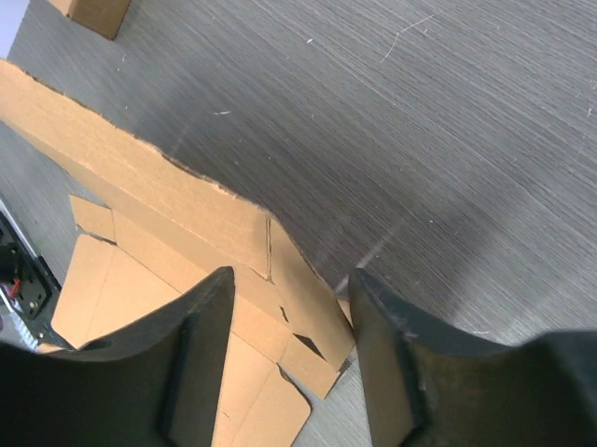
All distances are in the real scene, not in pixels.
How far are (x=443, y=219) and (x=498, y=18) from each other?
16.9 cm

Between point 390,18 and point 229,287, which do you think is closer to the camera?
point 229,287

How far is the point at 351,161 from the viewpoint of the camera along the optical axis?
0.35 m

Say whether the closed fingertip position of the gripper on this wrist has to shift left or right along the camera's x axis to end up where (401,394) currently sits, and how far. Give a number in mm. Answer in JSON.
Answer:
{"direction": "right", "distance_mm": 24}

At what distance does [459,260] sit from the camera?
312 mm

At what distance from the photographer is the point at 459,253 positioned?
312 millimetres

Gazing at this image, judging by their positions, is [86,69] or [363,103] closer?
[363,103]

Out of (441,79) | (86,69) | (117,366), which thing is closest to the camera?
(117,366)

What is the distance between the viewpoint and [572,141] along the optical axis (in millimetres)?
276

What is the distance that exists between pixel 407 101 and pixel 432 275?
0.516 feet

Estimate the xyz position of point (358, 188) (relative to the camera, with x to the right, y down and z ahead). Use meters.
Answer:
(0.062, -0.037, 0.349)

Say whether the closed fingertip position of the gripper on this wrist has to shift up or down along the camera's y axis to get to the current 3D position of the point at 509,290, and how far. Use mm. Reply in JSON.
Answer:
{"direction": "down", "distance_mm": 33}

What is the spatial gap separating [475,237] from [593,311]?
97mm

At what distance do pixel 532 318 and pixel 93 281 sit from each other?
50.7 cm

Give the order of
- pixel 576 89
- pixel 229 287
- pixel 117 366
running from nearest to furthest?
pixel 117 366 → pixel 229 287 → pixel 576 89

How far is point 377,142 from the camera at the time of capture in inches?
13.40

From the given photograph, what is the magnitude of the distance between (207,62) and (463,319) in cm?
38.2

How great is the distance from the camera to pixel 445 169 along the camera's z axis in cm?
31.5

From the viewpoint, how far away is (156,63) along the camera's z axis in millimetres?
458

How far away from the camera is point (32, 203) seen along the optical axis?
584mm

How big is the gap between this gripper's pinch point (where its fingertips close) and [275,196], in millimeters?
245

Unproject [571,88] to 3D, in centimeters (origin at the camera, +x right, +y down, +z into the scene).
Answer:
(21.1, -10.6, 27.5)

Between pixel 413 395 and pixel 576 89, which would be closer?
pixel 413 395

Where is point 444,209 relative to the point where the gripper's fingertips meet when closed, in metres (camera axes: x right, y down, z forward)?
(0.133, -0.034, 0.167)

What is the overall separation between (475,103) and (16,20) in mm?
706

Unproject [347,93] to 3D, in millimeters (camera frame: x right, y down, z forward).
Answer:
(52, -129, 352)

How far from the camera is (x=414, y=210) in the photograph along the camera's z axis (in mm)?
328
